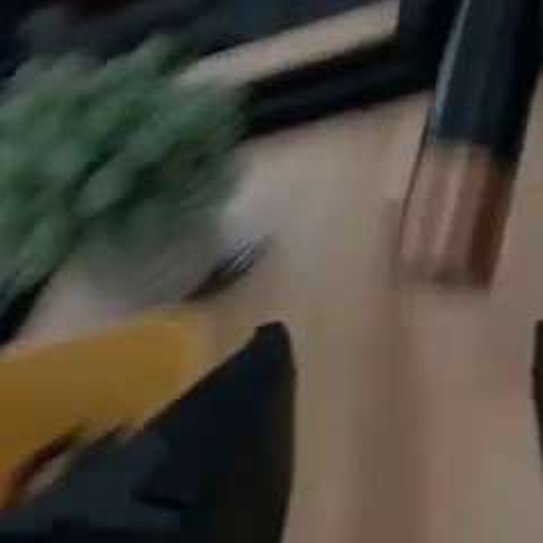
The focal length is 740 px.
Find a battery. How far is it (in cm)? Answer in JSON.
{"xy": [475, 124], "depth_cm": 10.0}
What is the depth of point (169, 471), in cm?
6.5
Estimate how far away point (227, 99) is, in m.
0.407
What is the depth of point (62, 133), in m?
0.372
